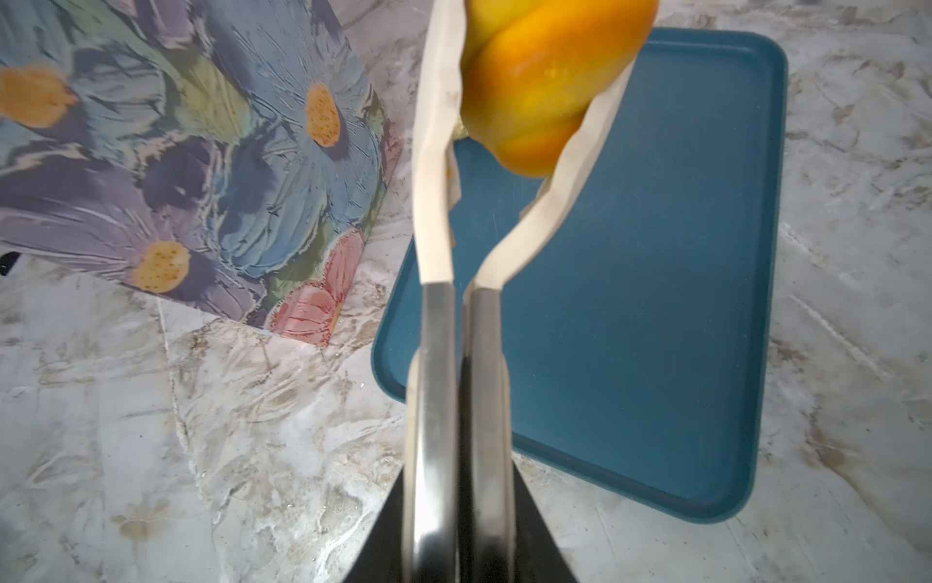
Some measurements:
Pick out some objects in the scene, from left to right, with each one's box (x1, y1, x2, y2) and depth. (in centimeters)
floral placemat: [0, 0, 400, 345]; 17.0 cm
blue tray: [372, 29, 786, 522]; 23.9 cm

